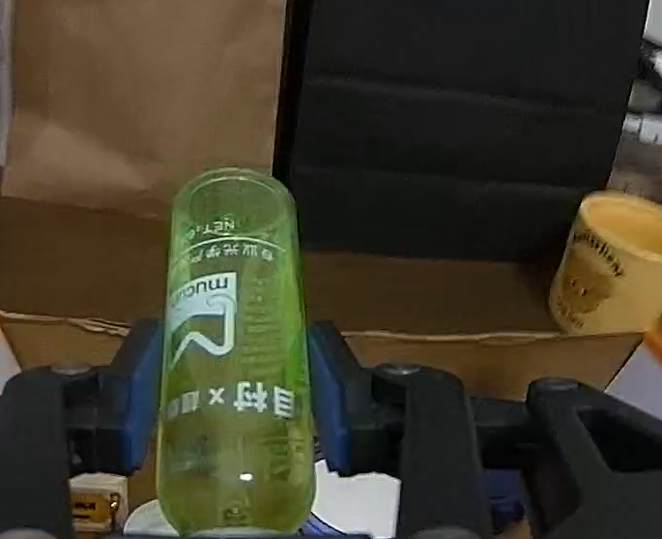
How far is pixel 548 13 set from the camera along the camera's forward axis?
469mm

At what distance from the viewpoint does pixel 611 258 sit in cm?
44.3

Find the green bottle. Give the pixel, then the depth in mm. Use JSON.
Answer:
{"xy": [233, 364], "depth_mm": 134}

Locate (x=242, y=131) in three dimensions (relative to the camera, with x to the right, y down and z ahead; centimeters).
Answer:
(-6.3, -9.9, 50.7)

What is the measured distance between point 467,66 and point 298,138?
0.129m

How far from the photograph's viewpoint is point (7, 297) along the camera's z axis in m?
0.411

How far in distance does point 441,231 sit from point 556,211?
0.095 meters

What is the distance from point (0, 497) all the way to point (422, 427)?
5.1 cm

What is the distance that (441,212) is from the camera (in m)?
0.531

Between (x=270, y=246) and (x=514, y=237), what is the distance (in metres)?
0.423

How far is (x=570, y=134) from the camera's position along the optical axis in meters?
0.516

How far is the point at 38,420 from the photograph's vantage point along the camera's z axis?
0.084m

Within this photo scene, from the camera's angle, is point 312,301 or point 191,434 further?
point 312,301

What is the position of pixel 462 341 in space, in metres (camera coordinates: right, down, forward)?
(0.063, 0.035, 0.339)

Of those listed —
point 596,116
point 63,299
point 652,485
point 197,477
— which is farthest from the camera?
point 596,116

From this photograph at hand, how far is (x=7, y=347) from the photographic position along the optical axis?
0.291 metres

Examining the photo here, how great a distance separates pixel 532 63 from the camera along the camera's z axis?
1.592 ft

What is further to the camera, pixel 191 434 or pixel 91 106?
pixel 91 106
